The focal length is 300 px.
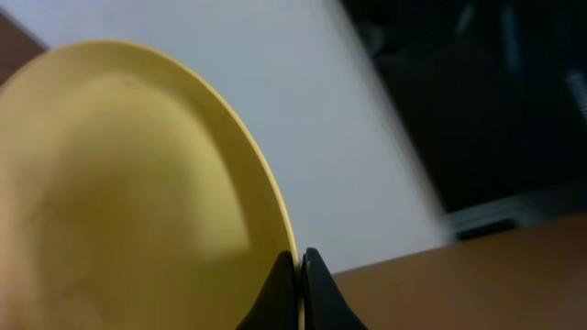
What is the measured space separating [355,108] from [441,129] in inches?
6.92

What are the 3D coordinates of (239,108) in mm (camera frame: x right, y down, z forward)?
(-83, -90, 485)

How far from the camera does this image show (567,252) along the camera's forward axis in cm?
56.9

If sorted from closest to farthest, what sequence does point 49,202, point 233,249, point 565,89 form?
point 233,249
point 49,202
point 565,89

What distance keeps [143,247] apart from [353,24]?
1.317ft

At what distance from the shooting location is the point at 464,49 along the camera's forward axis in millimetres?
445

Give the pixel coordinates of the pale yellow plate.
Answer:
[120, 183]

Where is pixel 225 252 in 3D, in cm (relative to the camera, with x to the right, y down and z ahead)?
(-2.6, 3.5, 11.7)

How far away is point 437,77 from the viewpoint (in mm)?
473

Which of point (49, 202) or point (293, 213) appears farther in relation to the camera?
point (293, 213)

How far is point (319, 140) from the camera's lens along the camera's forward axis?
20.94 inches

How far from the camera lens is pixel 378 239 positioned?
0.737 metres

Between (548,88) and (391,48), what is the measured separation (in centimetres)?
28.4

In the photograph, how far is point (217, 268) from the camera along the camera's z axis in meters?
0.118

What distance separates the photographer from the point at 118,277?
13.1cm

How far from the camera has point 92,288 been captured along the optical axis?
0.439ft

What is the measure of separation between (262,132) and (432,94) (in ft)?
0.954

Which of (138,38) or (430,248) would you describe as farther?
(430,248)
